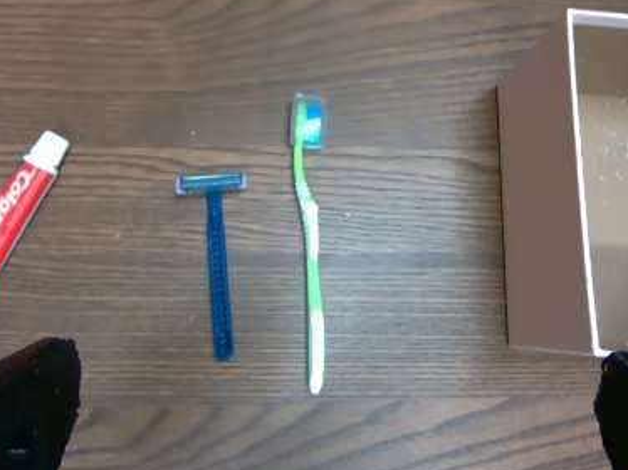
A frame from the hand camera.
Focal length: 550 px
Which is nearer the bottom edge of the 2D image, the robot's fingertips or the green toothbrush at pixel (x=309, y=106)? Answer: the robot's fingertips
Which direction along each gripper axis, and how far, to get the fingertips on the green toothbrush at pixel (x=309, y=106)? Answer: 1.8 centimetres left; 4.7 centimetres down; 28.1 centimetres forward
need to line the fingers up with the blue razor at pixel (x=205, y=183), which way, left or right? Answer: left
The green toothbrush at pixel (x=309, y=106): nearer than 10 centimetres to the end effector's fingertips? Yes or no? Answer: no
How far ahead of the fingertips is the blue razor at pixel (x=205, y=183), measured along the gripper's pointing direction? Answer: 23.4 centimetres
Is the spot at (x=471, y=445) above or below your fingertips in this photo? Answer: below
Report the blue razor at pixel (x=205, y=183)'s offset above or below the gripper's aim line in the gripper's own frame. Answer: 8.2 centimetres down
